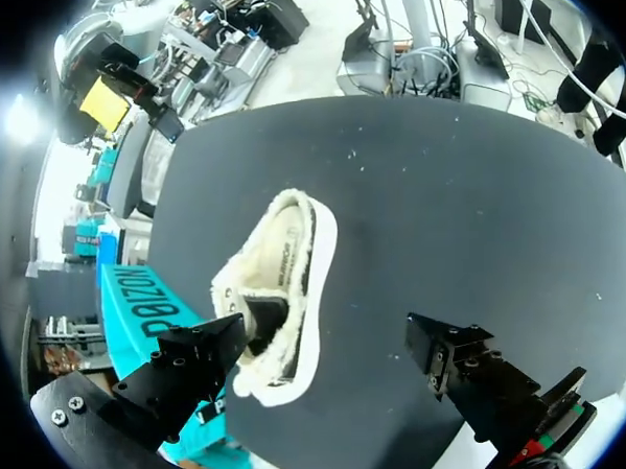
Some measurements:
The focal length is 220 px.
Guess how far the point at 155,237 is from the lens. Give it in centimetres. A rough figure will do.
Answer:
approx. 50 centimetres
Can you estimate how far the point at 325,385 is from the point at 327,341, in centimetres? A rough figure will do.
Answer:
approx. 7 centimetres
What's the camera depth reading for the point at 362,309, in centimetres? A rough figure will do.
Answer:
approx. 23 centimetres
